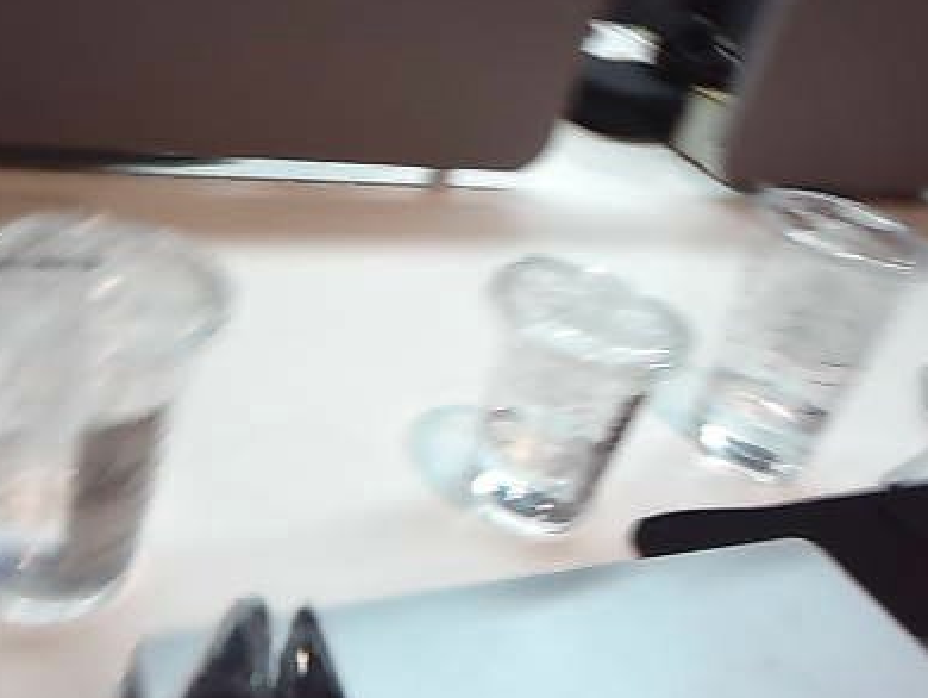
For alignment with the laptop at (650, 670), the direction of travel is right.
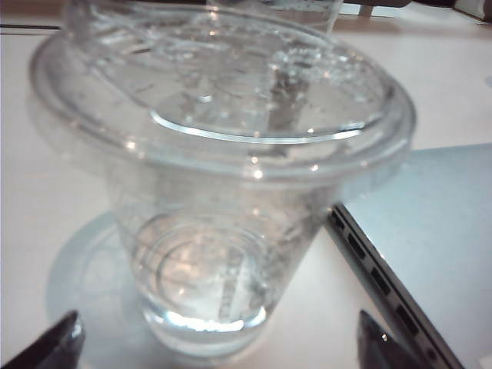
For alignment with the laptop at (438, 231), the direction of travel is right.
